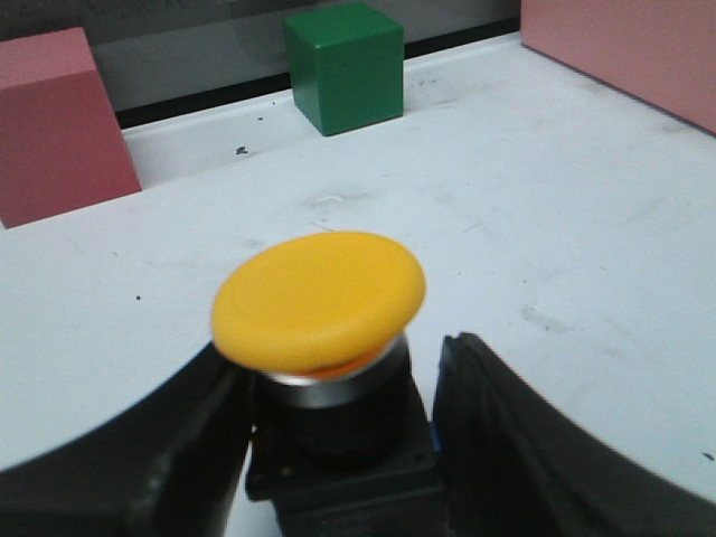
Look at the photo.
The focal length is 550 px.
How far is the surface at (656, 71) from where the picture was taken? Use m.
Approximately 0.281 m

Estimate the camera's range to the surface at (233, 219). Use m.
Approximately 0.239 m

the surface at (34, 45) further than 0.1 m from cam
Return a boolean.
True

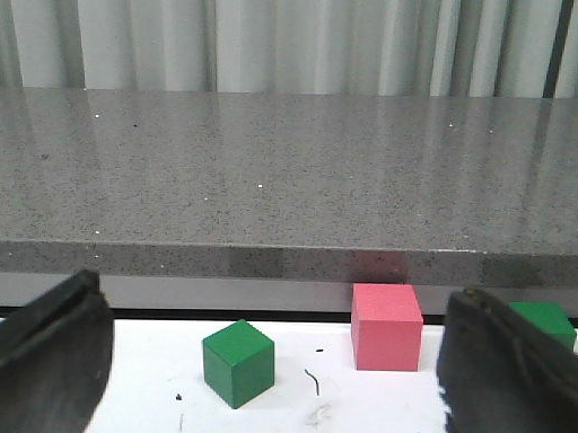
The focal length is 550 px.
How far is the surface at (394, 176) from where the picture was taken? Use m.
Approximately 0.738 m

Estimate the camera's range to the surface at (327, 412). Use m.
Approximately 0.500 m

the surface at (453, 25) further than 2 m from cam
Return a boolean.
False

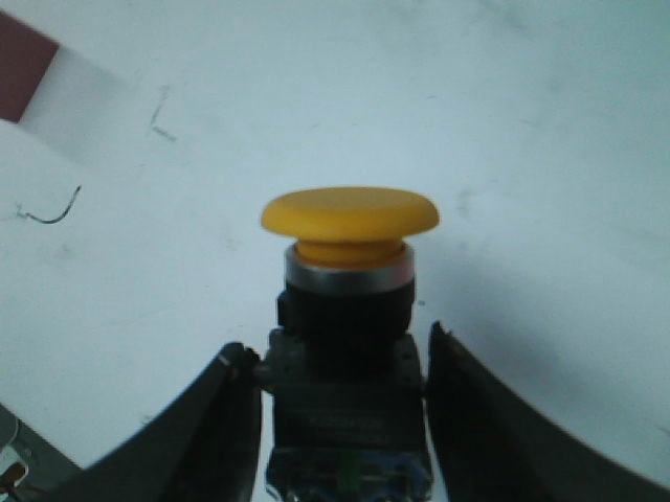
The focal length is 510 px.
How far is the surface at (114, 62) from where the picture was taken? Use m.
Approximately 0.321 m

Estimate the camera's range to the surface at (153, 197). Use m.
Approximately 0.311 m

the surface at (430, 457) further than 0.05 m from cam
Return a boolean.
True

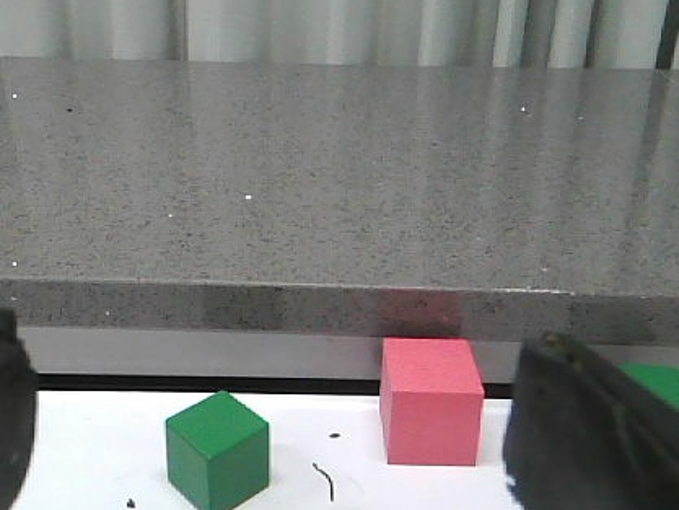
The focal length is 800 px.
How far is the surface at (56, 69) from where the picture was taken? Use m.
Approximately 1.075 m

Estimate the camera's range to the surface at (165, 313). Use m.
Approximately 0.580 m

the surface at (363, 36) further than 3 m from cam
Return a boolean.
False

